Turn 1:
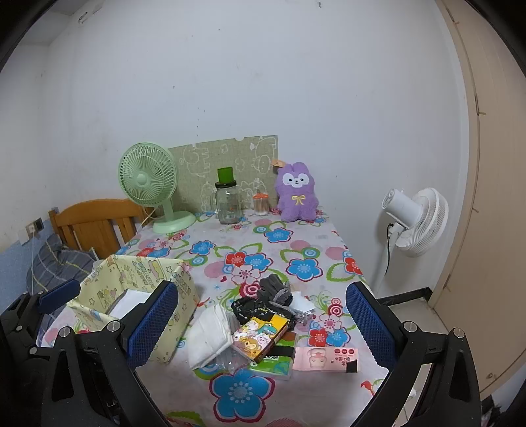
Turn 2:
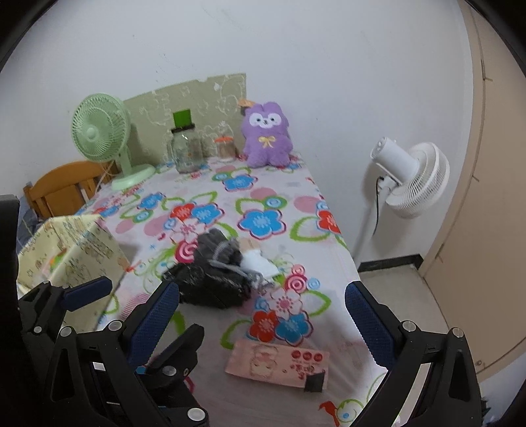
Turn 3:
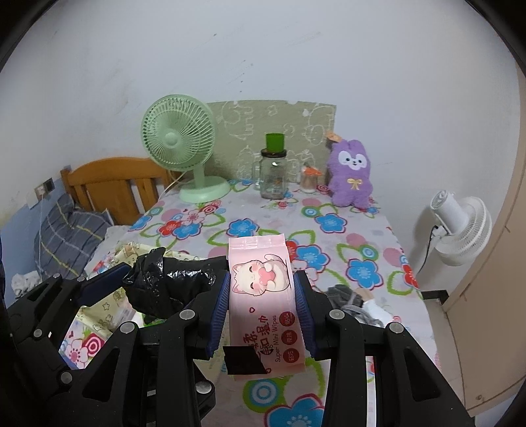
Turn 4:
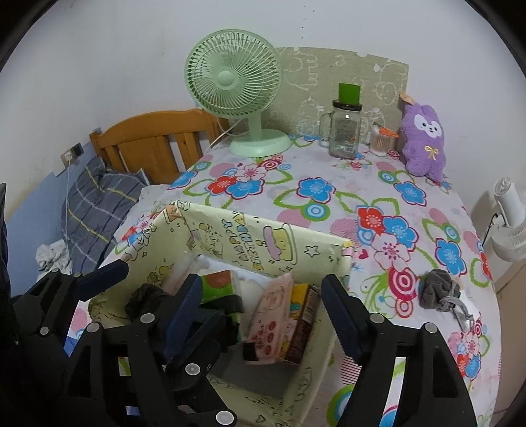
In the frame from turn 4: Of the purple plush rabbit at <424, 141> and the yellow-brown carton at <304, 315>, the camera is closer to the yellow-brown carton.
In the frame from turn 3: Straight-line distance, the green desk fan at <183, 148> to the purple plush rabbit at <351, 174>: eighteen inches.
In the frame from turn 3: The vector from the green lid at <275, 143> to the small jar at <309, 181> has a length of seven inches.
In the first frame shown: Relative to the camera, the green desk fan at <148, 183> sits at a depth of twenty-one inches.
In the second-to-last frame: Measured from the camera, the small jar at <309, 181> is twenty-four inches away.
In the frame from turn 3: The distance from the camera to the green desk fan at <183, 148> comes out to eighteen inches.
